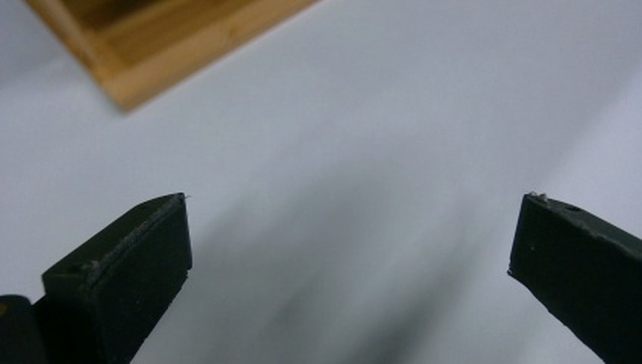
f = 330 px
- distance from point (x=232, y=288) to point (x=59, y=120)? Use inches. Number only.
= 5.7
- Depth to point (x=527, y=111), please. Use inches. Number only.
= 7.1
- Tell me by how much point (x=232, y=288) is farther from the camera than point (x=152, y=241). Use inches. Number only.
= 2.6
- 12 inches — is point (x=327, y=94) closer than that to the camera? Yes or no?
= yes
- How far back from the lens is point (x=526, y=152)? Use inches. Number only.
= 6.6
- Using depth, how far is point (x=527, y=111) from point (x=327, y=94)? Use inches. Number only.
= 4.4
